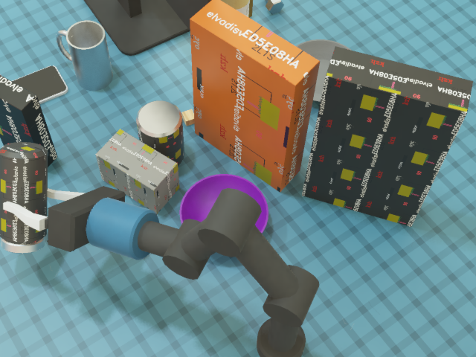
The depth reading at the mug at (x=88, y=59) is 49.4 inches.
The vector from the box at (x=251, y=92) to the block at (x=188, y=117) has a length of 9.5 inches.
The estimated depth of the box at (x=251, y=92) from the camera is 42.0 inches.
